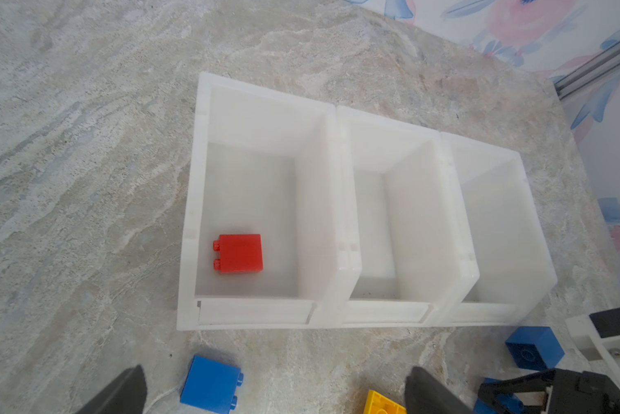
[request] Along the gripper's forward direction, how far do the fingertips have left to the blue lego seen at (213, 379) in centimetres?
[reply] 7.5 centimetres
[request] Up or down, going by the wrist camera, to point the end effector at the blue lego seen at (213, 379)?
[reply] Down
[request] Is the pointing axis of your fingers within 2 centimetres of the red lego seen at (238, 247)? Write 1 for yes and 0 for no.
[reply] 0
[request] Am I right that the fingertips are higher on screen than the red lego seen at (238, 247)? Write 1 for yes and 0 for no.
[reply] 0
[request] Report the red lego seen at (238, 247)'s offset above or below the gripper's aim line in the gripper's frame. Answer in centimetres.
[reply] Down by 4.3 centimetres
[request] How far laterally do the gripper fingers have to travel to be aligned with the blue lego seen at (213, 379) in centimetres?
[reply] Left by 4.8 centimetres
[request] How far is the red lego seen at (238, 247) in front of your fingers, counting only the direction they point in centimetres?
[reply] 14.6 centimetres
